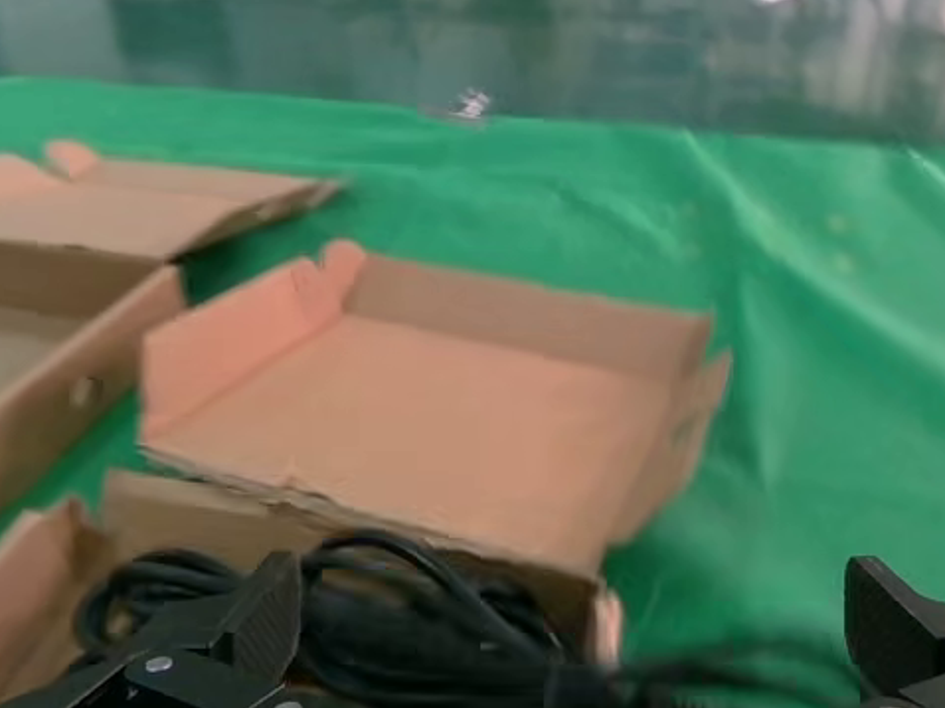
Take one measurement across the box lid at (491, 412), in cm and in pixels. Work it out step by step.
True size ≈ 27.1 cm
Edge pixels: (145, 342), (699, 455)
Size in pixels = √((699 - 145)² + (455 - 342)²) = 565 px
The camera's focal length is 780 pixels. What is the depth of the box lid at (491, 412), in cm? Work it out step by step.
Depth = focal length · true size / size in pixels = 780 · 27.1 / 565 = 37.4 cm
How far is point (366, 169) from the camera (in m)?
0.686
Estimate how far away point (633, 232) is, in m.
0.589
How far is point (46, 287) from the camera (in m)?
0.509
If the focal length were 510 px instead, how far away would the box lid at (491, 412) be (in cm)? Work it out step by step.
Depth = focal length · true size / size in pixels = 510 · 27.1 / 565 = 24.5 cm
